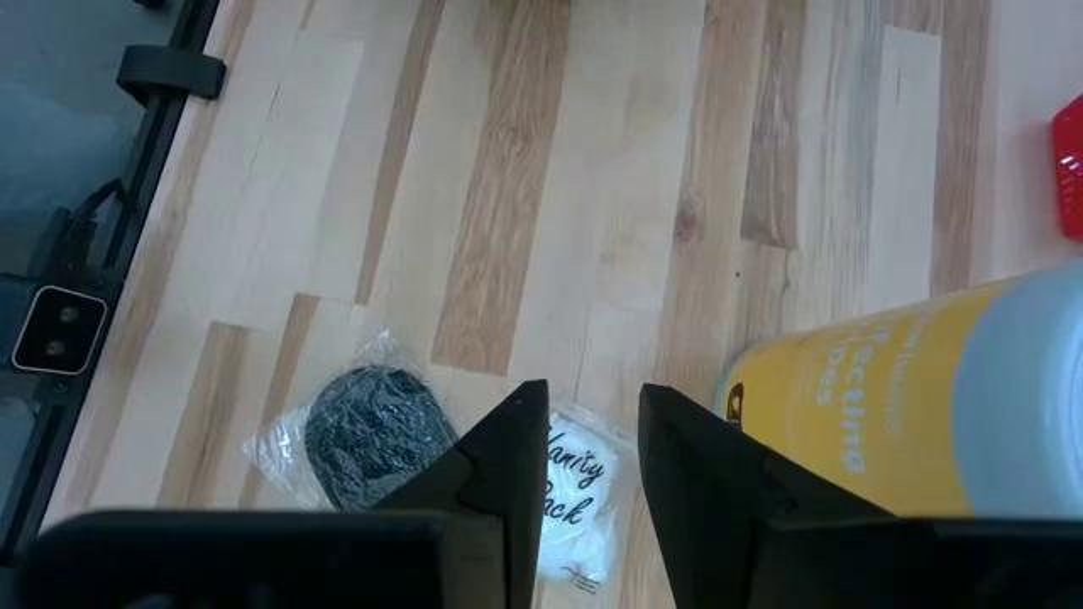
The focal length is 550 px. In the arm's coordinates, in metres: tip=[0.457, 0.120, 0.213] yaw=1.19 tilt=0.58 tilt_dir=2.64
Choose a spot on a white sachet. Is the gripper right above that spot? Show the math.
White sachet: at (572, 491)
Going straight down, the gripper lands at: (531, 418)
Offset right in the image ≈ 0.021 m
Offset up in the image ≈ -0.039 m
Image right, in the arm's axes = (cos(yaw), sin(yaw)) = (cos(1.19), sin(1.19)) = (0.372, 0.928)
Image up, in the arm's axes = (-sin(yaw), cos(yaw)) = (-0.928, 0.372)
Move = offset right × image right + offset up × image up = 0.021 × (0.372, 0.928) + (-0.039) × (-0.928, 0.372) = (0.044, 0.005) m
Goal = tip + move = (0.457, 0.120) + (0.044, 0.005) = (0.501, 0.125) m
Distance to move = √(0.044² + 0.005²) = 0.044 m
Lined up (within 0.02 m)? 0.044 ≥ 0.02, so no
